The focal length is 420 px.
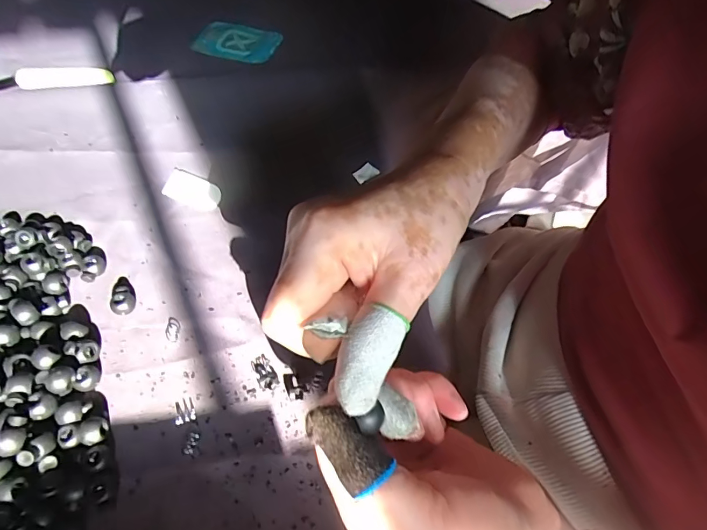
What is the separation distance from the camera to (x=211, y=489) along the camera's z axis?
9.56 inches

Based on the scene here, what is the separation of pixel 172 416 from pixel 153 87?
0.318 m

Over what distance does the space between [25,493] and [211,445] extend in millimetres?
94

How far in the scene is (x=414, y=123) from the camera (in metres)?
0.499

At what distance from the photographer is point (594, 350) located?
28.2 cm

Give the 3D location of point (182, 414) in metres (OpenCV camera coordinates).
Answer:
(-0.107, 0.093, 0.265)

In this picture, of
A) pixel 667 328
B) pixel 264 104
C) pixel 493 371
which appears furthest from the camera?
pixel 264 104

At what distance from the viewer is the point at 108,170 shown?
36.3cm

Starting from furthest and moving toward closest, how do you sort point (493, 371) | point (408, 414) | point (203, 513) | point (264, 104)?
point (264, 104) > point (493, 371) > point (203, 513) > point (408, 414)

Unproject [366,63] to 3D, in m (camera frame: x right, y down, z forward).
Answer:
(0.014, -0.231, 0.486)

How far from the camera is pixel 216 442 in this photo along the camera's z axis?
255 mm

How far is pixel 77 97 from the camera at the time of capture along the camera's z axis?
40.9 centimetres

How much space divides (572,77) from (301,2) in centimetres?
45.3

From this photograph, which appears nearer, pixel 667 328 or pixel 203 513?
pixel 667 328

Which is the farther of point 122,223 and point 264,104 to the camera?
point 264,104

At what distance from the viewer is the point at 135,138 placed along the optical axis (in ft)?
1.272

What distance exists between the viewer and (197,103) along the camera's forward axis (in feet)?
1.339

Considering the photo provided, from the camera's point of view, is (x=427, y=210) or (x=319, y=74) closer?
(x=427, y=210)

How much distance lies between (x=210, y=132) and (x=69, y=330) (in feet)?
0.684

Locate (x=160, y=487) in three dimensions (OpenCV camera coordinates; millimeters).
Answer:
(-110, 128, 243)

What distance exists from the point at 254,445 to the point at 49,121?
0.350 m

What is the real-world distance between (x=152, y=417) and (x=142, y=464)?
0.027 m

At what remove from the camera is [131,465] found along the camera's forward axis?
0.248 meters
